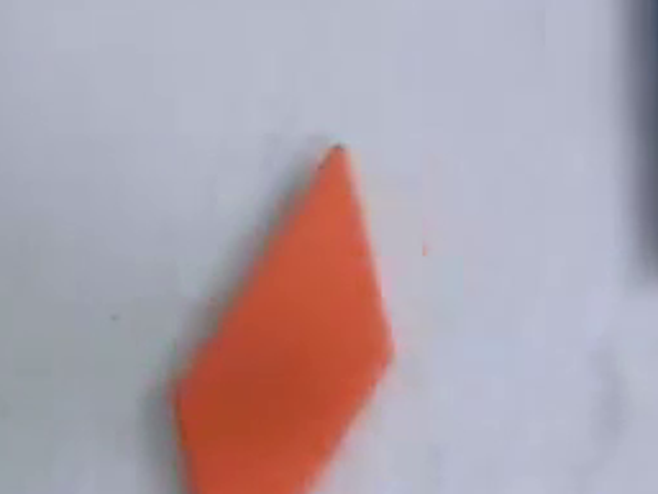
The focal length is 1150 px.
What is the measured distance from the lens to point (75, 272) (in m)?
0.191

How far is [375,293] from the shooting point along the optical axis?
183mm

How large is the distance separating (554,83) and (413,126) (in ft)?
0.079

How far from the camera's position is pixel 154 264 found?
19.1cm

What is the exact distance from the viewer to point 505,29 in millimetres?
200

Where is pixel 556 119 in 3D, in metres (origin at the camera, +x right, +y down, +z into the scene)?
(0.037, -0.021, 0.196)

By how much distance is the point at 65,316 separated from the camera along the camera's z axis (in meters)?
0.189

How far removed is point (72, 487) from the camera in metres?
0.182

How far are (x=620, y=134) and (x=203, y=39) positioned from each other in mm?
71

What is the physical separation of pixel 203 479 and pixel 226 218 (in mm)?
44

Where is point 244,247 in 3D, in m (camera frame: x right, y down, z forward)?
(-0.014, 0.000, 0.191)

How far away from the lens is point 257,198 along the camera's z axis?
0.634 ft

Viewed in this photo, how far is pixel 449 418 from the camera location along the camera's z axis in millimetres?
183

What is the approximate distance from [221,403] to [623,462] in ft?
0.208

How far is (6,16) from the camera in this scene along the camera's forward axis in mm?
203

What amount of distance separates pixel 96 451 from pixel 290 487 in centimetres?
3.4

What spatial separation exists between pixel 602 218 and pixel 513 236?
1.4 centimetres

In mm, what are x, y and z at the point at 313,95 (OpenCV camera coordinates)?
(-3, -25, 198)
